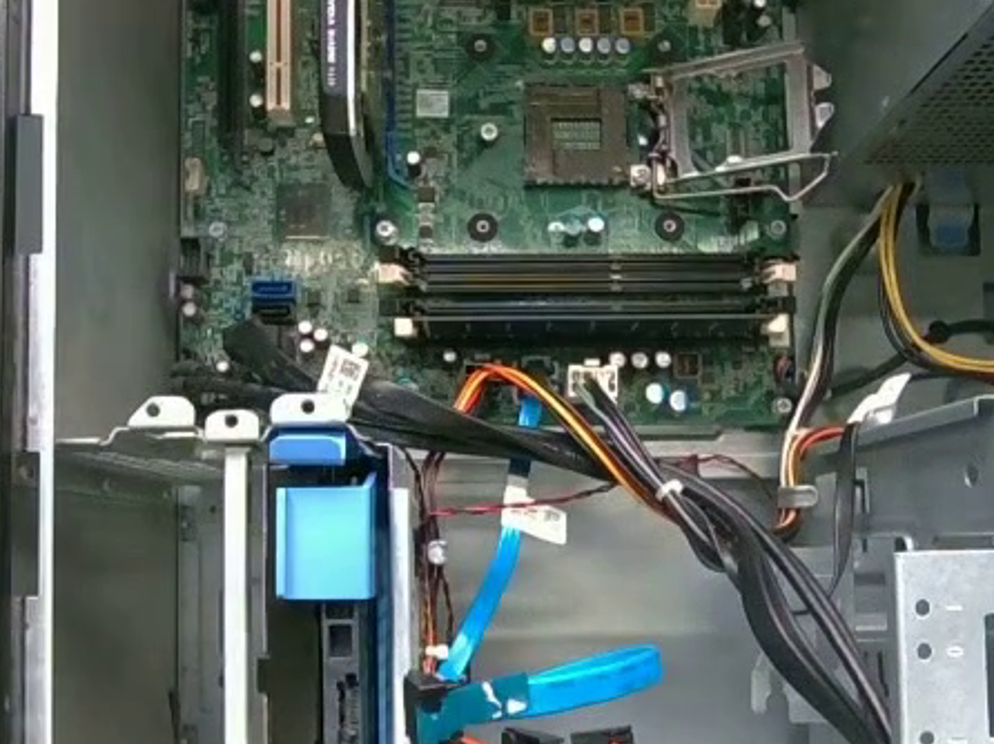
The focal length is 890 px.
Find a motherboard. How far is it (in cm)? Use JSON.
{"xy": [435, 141], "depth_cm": 35.4}
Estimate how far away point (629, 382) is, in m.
0.347
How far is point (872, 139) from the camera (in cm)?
30.8
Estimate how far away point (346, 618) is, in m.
0.209
